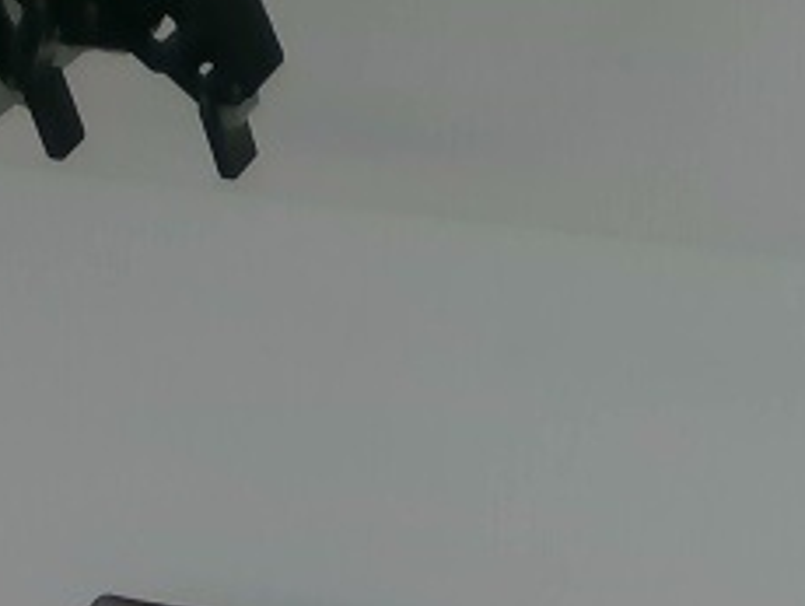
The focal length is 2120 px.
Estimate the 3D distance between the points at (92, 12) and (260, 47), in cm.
6.9
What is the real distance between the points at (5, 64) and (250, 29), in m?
0.121
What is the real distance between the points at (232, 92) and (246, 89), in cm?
0.8
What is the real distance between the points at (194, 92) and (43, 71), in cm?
9.1
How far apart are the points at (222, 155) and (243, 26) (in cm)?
6.4
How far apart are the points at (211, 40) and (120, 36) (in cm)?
4.1
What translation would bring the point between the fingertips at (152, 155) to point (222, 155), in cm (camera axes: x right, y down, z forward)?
3.4, 0.3, -3.7
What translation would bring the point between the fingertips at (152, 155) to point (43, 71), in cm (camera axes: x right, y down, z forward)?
-4.7, -3.6, -0.2
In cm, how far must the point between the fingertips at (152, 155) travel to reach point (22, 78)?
6.4
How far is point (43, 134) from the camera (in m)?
0.930
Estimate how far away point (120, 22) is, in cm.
85.4
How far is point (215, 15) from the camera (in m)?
0.835
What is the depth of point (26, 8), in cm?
87.0
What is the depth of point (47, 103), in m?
0.926
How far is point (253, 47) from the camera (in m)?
0.865
